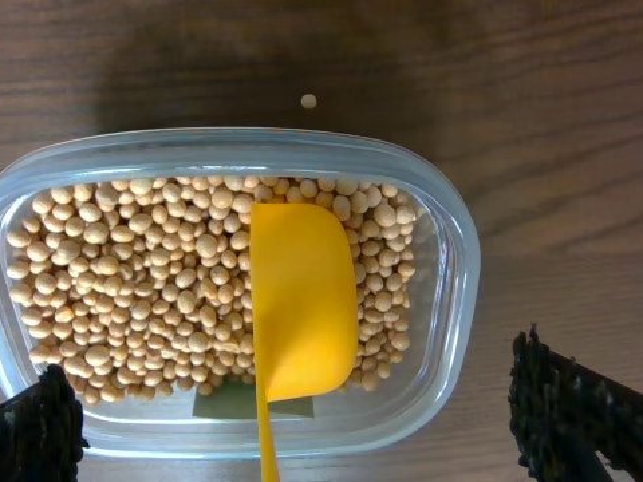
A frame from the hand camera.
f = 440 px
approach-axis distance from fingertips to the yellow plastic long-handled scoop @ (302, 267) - 4.6 cm.
